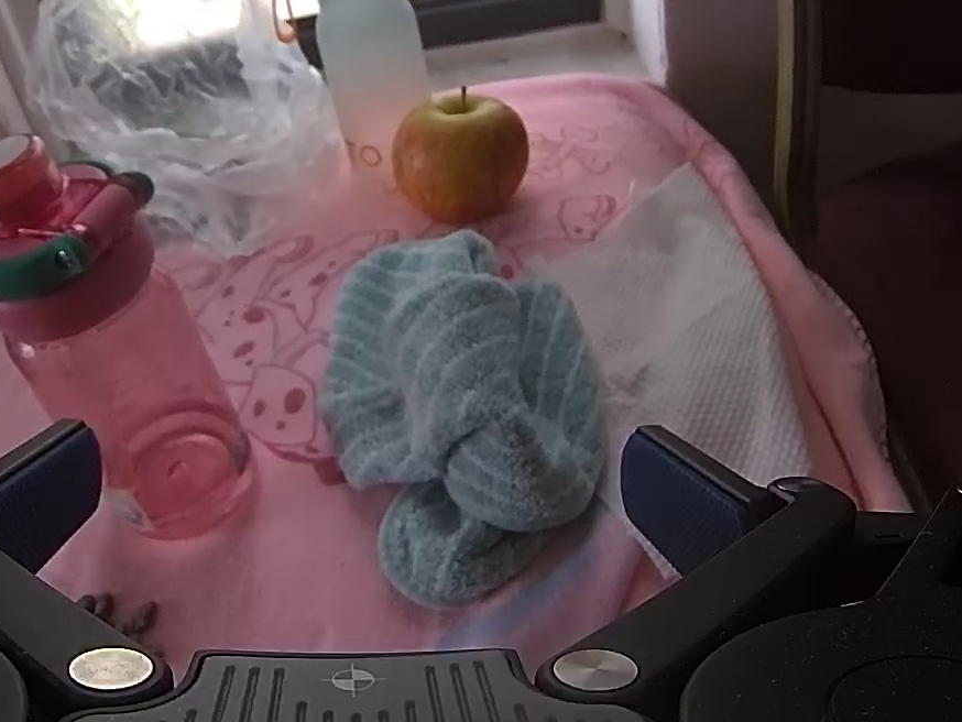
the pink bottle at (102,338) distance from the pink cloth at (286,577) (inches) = 5.0
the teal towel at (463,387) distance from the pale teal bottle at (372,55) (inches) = 11.0
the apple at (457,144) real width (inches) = 3.0
